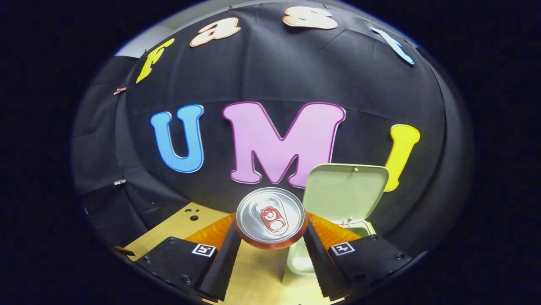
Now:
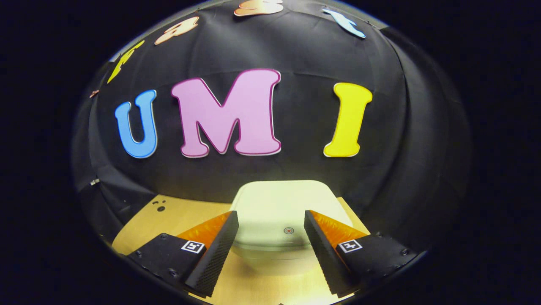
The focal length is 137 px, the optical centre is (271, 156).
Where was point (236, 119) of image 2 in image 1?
[296, 155]
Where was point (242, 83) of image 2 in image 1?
[305, 117]
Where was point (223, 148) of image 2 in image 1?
[276, 179]
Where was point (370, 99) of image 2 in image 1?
[418, 139]
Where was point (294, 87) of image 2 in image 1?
[356, 126]
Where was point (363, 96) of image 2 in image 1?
[413, 137]
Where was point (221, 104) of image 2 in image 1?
[281, 137]
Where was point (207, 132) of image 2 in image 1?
[262, 162]
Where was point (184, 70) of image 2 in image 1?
[236, 89]
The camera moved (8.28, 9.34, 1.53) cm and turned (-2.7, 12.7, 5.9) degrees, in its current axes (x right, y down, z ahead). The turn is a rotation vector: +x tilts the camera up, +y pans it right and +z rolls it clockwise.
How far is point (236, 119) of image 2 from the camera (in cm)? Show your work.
Same point in image 1: (296, 155)
Lens distortion: too large to triangulate
Depth ≈ 37.5 cm
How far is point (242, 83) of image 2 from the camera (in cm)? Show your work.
Same point in image 1: (305, 117)
Lens distortion: too large to triangulate
Depth ≈ 32.5 cm
